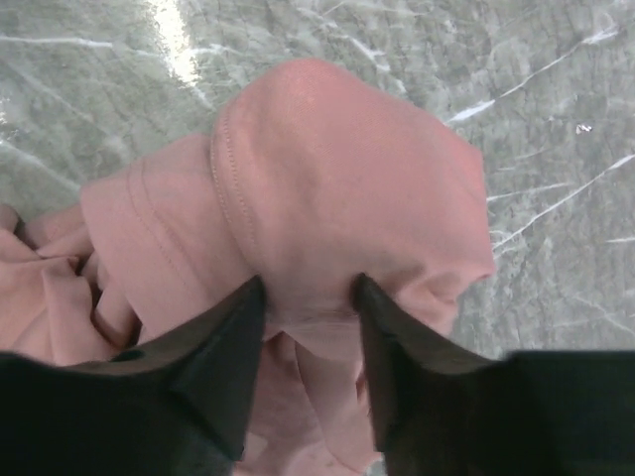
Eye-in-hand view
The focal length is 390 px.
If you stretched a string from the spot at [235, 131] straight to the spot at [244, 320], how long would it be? Between the spot at [235, 131] and the spot at [244, 320], the distance is 0.067 m.
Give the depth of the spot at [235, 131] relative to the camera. The spot at [235, 131] sits 0.138 m from the camera.
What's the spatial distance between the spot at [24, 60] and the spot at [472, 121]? Measured in 3D, the distance from the spot at [24, 60] to the spot at [472, 121] is 0.232 m.
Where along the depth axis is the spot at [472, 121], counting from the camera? The spot at [472, 121] is at a depth of 0.244 m.
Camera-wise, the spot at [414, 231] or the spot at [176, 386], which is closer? Of the spot at [414, 231] and the spot at [176, 386], the one in front from the camera's view is the spot at [176, 386].
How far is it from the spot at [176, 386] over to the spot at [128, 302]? The direct distance between the spot at [176, 386] and the spot at [128, 302] works out to 0.099 m.
